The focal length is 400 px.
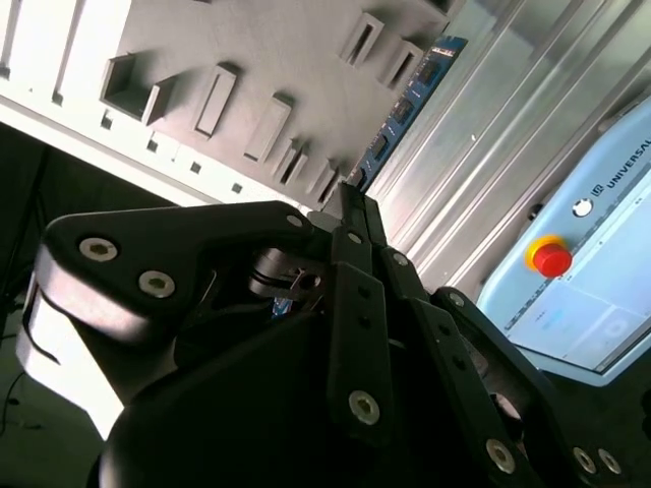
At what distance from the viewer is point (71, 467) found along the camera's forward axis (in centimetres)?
169.9

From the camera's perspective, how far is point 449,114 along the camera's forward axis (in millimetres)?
339

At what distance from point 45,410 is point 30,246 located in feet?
2.398

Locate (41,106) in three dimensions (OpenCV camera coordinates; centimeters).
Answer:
(-23.2, -11.0, 32.6)

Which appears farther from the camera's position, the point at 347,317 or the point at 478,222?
the point at 478,222

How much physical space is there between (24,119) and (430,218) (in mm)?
362

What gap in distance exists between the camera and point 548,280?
0.380 meters

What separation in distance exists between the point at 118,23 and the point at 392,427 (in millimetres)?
343

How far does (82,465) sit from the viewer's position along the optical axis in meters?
1.693

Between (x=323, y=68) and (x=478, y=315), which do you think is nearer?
(x=478, y=315)

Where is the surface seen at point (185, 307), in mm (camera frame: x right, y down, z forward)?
(-25, 12, 74)

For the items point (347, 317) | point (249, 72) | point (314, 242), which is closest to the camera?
point (347, 317)

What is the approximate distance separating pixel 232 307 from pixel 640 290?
17.97 inches

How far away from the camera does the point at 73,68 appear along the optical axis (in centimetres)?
31.4

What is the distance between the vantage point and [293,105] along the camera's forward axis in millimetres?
325

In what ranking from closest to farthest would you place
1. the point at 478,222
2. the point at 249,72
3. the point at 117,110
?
the point at 117,110, the point at 249,72, the point at 478,222

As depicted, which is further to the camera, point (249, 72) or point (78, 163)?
point (78, 163)

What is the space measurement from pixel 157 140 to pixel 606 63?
0.377 metres

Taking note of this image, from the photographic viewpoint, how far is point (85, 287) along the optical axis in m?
0.068

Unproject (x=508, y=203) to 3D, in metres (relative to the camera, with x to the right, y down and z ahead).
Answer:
(0.174, -0.035, 0.381)

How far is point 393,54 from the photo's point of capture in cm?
30.7

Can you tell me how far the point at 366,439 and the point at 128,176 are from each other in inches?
13.89

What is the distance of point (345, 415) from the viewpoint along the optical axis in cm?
6.5
